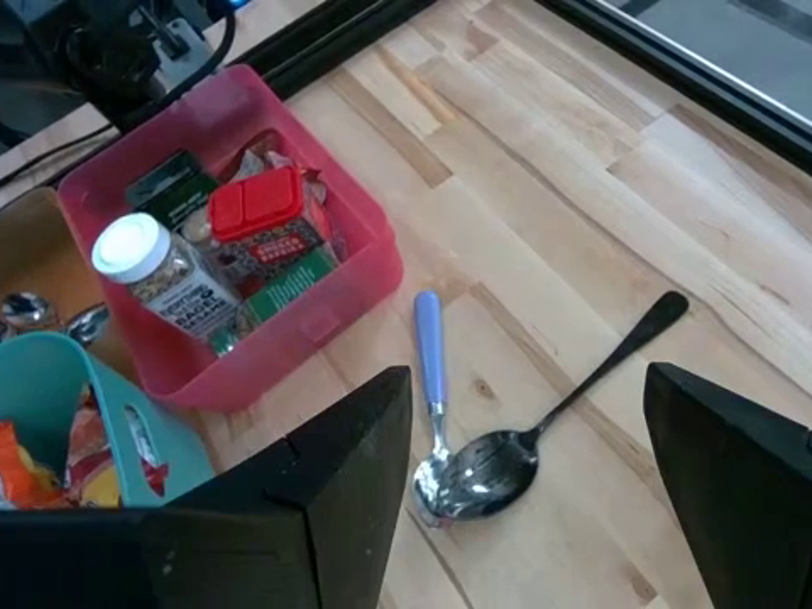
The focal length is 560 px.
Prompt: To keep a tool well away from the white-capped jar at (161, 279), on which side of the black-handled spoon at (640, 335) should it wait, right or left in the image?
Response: right

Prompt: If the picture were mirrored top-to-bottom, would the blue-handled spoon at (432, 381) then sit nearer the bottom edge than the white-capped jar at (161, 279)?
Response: no

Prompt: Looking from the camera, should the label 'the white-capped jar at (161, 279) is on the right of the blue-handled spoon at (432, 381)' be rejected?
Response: yes

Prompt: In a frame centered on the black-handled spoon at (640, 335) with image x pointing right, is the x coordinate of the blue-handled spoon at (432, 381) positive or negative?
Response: negative

